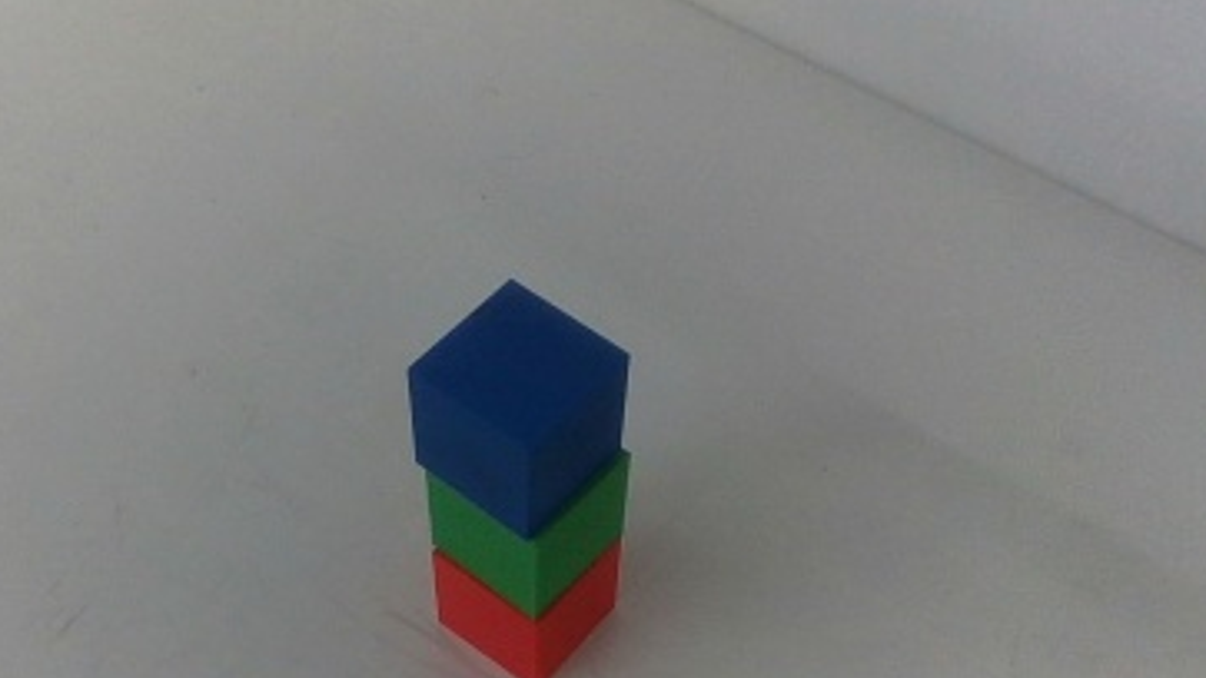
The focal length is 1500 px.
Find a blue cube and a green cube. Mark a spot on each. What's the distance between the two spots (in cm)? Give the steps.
Blue cube: pixel (516, 380), depth ≈ 44.1 cm
Green cube: pixel (516, 563), depth ≈ 48.6 cm
Offset across the image ≈ 5.5 cm
Depth offset = 48.6 − 44.1 = 4.5 cm
Total distance = √(offset across the image² + depth offset²) = √(5.5² + 4.5²) = 7.1 cm
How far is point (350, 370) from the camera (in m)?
0.637
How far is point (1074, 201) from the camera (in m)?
0.677
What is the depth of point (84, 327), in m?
0.655
